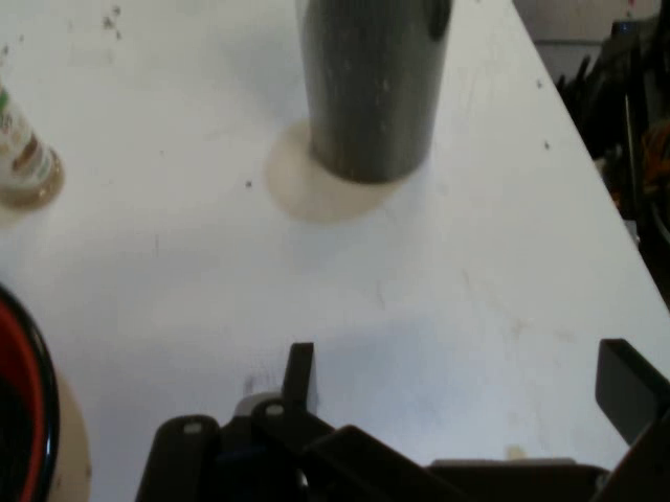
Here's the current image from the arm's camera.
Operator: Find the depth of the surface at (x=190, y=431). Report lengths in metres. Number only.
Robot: 0.122
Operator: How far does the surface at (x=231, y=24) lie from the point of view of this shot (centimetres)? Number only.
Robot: 38.4
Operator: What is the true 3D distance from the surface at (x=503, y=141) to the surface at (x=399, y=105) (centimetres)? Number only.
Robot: 8.9
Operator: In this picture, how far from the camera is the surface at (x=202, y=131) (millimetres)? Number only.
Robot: 350
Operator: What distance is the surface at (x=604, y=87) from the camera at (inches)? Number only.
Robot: 26.9
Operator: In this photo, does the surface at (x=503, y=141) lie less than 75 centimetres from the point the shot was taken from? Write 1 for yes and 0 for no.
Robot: 1
